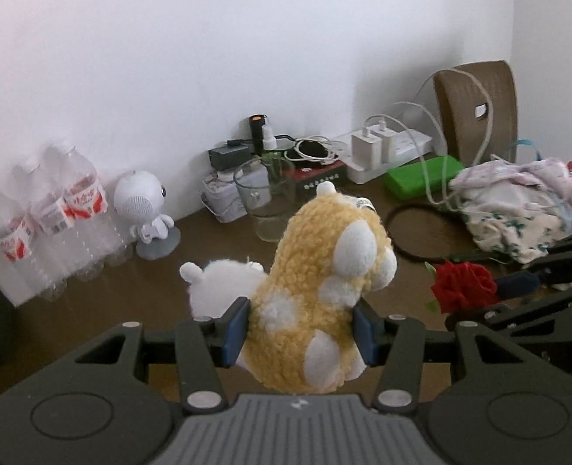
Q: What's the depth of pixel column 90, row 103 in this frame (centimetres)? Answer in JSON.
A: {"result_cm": 39.4}
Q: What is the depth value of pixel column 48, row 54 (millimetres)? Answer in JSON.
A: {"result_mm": 315}
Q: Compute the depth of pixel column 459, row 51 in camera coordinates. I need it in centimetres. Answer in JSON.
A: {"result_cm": 74.8}
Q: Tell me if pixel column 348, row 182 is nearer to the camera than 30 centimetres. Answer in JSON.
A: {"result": false}
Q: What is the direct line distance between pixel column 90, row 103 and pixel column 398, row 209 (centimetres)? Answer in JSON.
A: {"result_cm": 51.5}
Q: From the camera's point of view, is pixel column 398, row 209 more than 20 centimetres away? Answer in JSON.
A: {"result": true}
